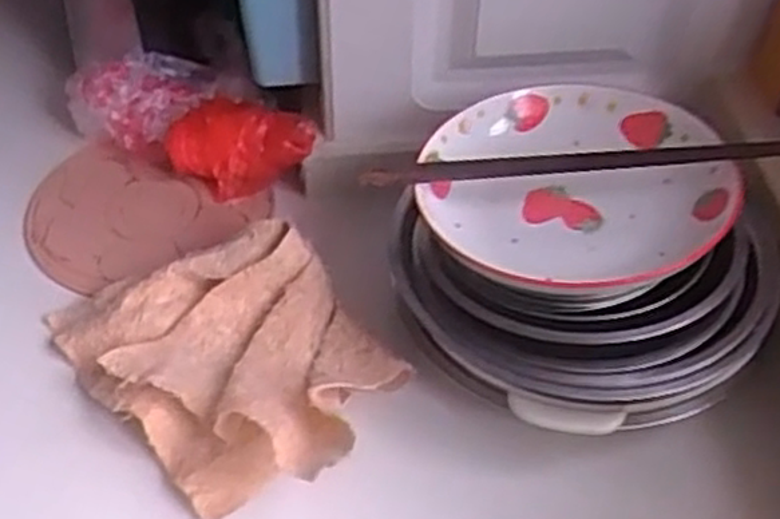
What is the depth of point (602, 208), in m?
0.537
